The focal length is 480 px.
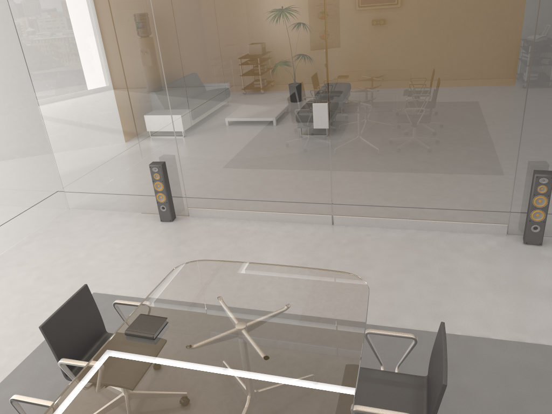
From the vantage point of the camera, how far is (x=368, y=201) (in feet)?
16.1

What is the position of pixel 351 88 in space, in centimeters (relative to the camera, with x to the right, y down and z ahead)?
(70, -111, 448)

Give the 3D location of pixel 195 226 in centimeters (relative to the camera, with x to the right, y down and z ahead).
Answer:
(-90, 22, 539)

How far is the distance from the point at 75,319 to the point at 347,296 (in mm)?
1643

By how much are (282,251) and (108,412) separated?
9.01 feet

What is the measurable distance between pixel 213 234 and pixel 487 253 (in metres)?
2.74

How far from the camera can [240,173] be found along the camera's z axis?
5.20 meters

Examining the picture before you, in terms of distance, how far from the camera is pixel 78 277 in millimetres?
4620

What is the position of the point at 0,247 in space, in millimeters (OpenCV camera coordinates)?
(-2980, 440, 5166)

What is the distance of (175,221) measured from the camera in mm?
5564

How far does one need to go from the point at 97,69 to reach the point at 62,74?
47 centimetres

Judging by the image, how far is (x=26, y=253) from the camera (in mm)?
5156

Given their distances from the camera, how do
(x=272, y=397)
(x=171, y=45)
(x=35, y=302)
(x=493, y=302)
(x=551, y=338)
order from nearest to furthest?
(x=272, y=397) → (x=551, y=338) → (x=493, y=302) → (x=35, y=302) → (x=171, y=45)

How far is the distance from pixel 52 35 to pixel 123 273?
106 inches

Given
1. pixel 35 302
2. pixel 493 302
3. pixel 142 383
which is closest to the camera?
pixel 142 383

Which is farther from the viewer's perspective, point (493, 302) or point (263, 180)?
point (263, 180)

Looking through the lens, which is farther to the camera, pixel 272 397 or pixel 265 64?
pixel 265 64

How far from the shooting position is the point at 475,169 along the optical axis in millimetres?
4475

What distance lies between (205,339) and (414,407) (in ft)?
3.69

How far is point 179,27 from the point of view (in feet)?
15.4

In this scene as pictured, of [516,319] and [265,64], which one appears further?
[265,64]

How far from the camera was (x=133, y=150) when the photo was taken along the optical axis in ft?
17.9

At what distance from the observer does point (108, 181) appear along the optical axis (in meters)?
5.77
